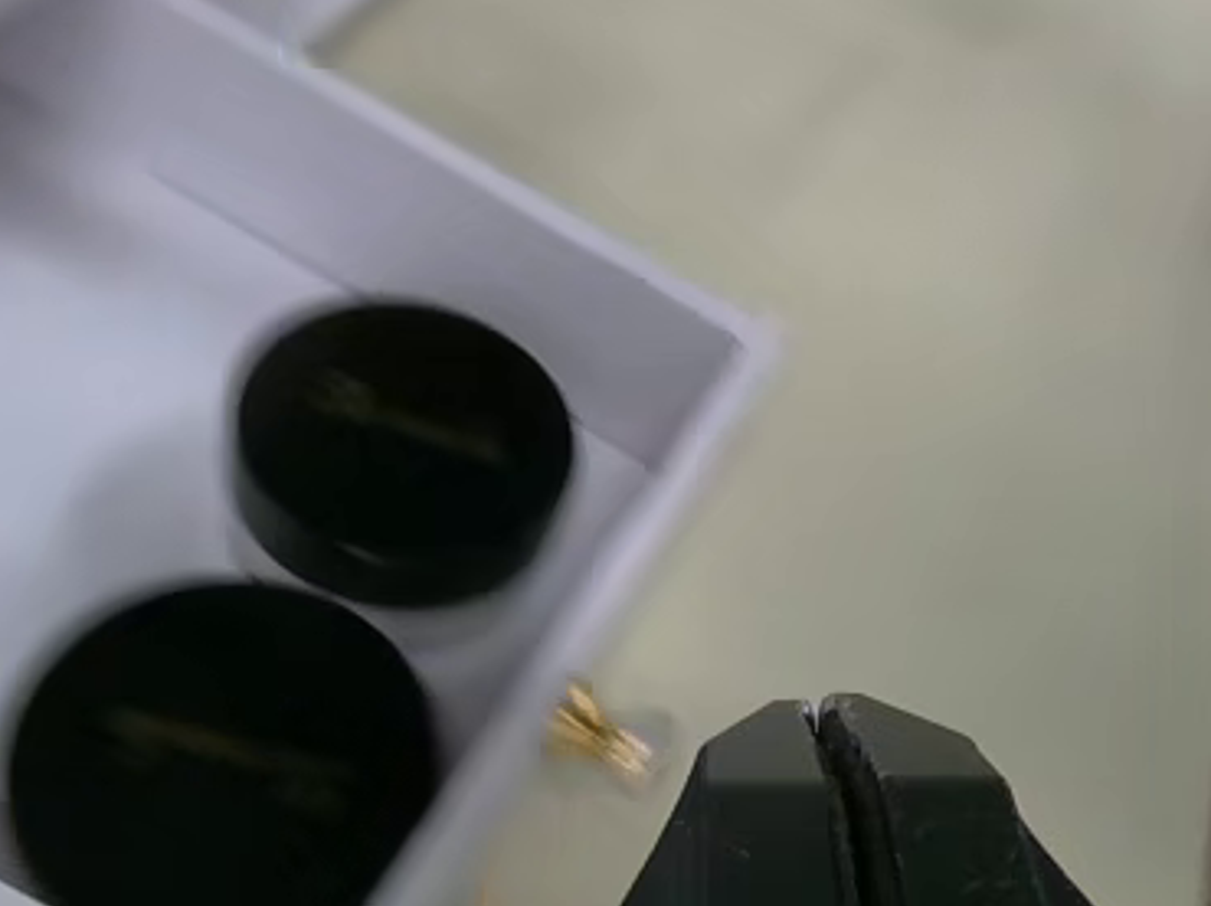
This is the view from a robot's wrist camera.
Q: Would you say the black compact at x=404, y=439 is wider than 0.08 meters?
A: No.
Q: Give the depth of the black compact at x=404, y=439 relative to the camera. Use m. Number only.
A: 0.195
